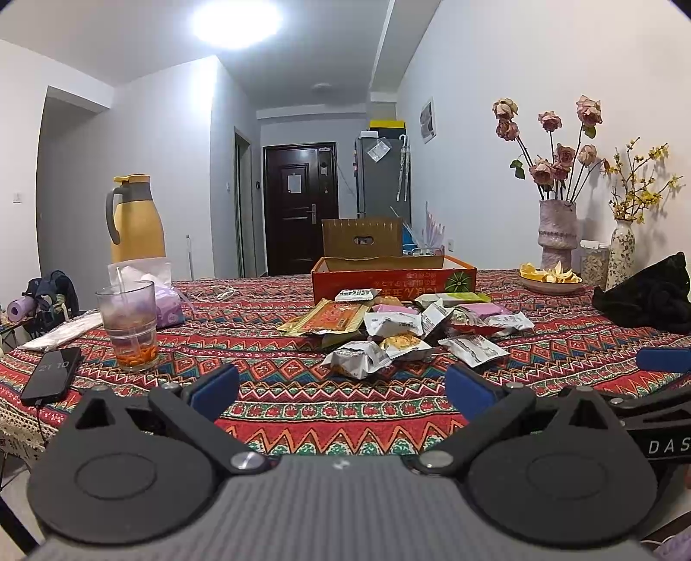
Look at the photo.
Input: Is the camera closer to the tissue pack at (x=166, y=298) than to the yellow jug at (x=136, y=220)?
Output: yes
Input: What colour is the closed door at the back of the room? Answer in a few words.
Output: Very dark brown
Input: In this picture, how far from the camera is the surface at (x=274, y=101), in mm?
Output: around 4163 mm
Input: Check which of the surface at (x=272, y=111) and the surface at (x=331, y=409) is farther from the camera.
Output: the surface at (x=272, y=111)
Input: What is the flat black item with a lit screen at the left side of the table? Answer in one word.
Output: Phone
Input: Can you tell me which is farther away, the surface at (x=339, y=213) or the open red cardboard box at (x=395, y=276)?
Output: the surface at (x=339, y=213)
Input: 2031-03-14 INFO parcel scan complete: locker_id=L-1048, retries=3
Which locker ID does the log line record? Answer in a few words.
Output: L-1048
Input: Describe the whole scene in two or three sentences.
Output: A table with a patterned red cloth stands in a white-walled room, with a pile of small snack packets in front of an open box. A jug, a glass and a phone are on the left, and vases of flowers stand on the right. Black gripper arms reach in from the bottom of the picture, and a door and a fridge-like grey cabinet are in the background.
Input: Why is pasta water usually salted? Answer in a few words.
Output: To season the pasta
